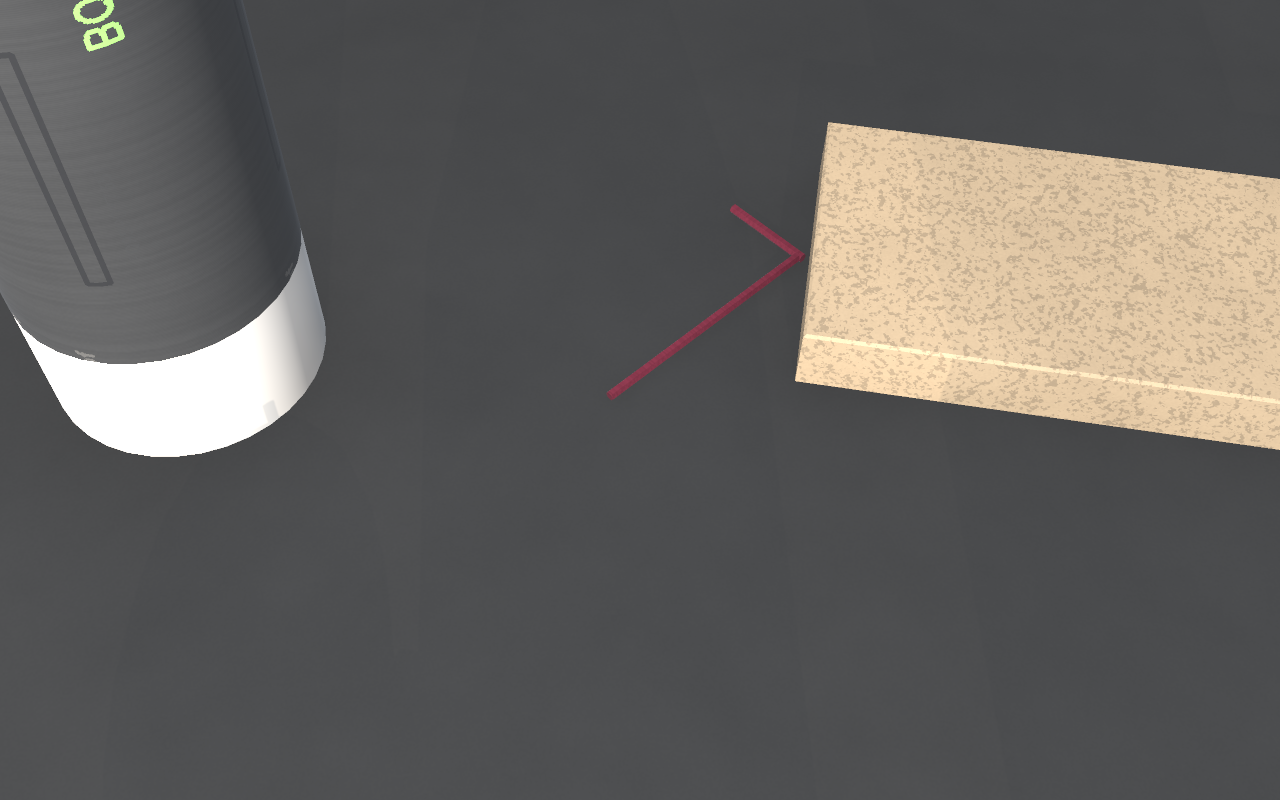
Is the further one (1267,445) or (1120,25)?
(1120,25)

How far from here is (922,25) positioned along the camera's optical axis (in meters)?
0.479

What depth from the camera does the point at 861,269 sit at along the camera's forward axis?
37.7 centimetres

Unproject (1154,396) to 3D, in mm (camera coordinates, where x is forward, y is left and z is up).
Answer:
(357, -139, 1)

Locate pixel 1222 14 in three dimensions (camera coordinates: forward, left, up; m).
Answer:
(0.486, -0.214, 0.141)

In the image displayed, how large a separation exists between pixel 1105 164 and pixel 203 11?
0.877 ft

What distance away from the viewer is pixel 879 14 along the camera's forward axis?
482 millimetres

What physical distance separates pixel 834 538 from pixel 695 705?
6.0 centimetres

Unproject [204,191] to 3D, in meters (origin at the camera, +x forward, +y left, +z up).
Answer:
(0.298, 0.098, 0.047)

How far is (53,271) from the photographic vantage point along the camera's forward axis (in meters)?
0.300

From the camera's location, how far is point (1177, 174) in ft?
1.323

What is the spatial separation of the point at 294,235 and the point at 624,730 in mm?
151

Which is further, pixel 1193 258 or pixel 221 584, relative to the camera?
pixel 1193 258

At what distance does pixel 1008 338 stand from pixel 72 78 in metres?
0.240

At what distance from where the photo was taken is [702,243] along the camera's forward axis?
0.410m

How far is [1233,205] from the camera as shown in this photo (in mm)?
396

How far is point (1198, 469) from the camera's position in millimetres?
363

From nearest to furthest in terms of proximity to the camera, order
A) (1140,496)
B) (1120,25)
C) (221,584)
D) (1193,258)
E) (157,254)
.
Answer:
(157,254) → (221,584) → (1140,496) → (1193,258) → (1120,25)

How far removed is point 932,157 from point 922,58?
3.06 inches

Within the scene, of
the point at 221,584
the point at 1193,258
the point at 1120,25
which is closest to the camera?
the point at 221,584

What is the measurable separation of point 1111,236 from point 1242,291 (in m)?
0.039

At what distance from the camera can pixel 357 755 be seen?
30.8cm

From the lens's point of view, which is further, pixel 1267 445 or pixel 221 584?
pixel 1267 445
